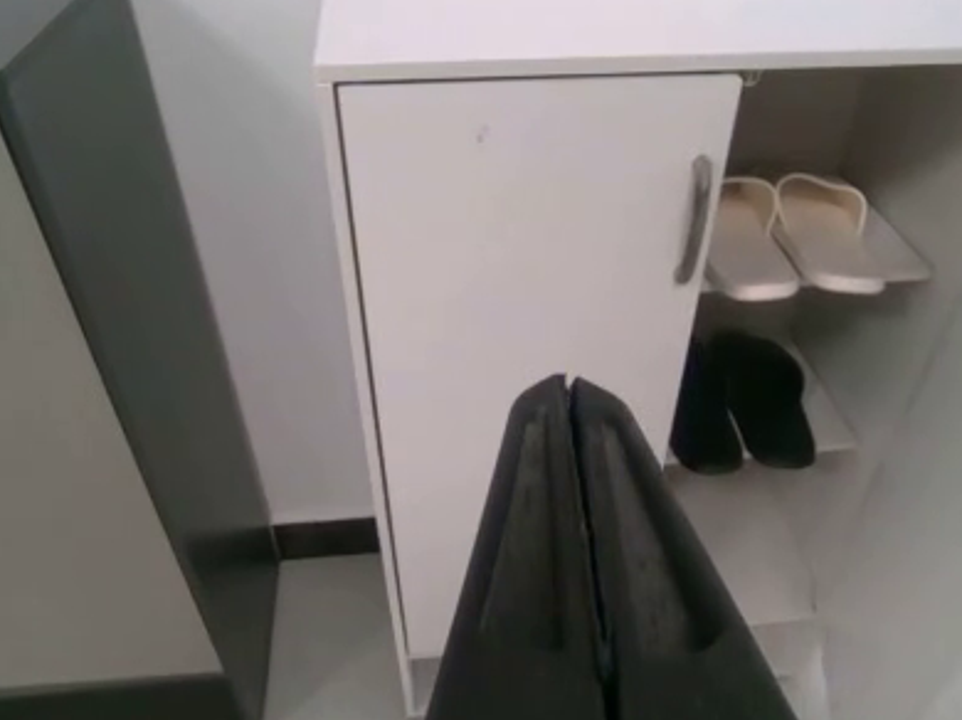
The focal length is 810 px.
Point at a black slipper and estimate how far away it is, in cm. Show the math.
Pixel: (765, 380)
Edge pixels: (731, 413), (803, 386)
Size in the image = √((803 - 731)² + (413 - 386)²) = 77 px
Actual size ≈ 8.7 cm
Depth = focal length × actual size / size in the image = 810 × 8.7 / 77 = 91.5 cm
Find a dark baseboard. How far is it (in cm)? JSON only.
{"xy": [304, 538], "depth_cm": 117.2}
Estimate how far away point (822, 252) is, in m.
0.704
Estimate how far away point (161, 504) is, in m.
0.701
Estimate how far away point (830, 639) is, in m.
0.960
